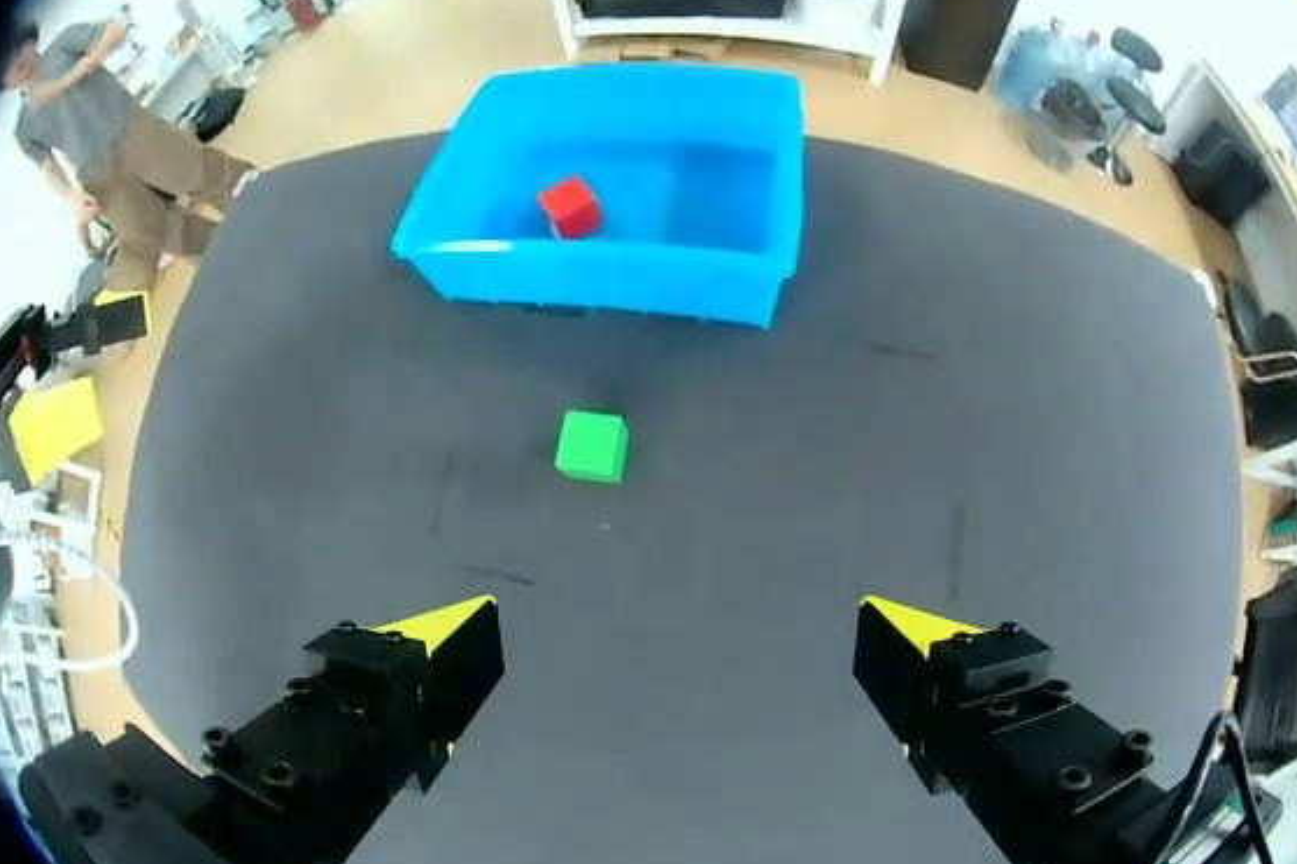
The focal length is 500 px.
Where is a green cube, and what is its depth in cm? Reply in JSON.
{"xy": [592, 445], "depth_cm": 24.2}
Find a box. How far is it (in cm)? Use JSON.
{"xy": [606, 280], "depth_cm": 25.4}
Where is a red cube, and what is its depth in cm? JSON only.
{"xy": [569, 206], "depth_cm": 27.7}
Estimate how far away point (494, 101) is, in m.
0.272
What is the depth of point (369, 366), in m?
0.287
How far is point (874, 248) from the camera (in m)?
0.301
